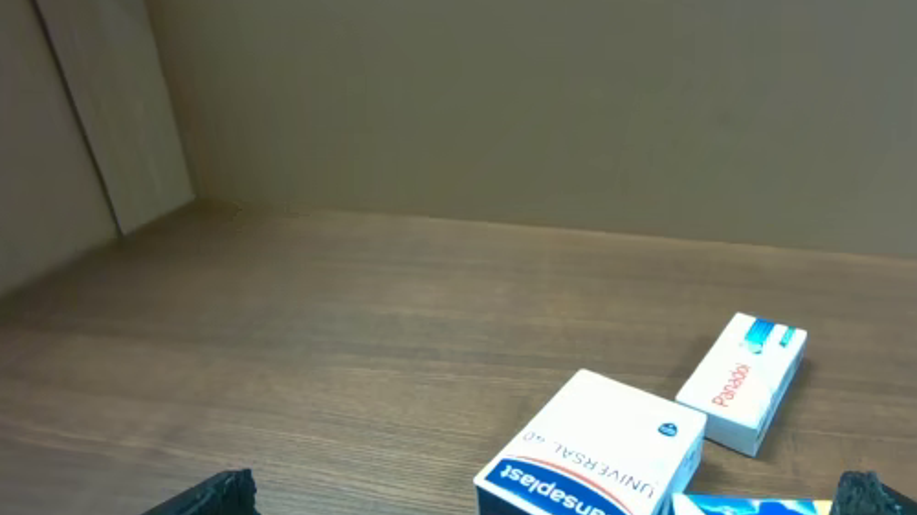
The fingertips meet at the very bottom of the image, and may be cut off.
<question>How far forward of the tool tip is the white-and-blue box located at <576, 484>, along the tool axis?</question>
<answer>5 in in the pointing direction.</answer>
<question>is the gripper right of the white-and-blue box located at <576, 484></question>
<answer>no</answer>
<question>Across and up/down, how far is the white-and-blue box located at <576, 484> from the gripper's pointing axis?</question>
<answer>Move 1 in right and 5 in down.</answer>
